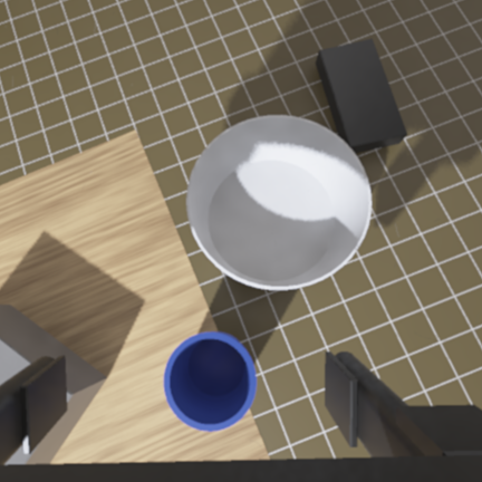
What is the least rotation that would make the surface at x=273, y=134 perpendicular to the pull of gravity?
~81°
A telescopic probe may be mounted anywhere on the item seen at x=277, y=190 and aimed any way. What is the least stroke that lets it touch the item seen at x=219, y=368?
~3.0cm
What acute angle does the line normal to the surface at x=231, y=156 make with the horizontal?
~13°
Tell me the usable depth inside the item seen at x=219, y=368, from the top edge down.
~4.7cm
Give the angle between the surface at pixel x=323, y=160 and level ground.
~78°
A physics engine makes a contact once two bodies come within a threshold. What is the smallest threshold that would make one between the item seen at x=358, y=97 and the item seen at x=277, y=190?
~2.5cm
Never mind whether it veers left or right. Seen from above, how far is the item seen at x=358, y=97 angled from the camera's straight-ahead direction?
~13°
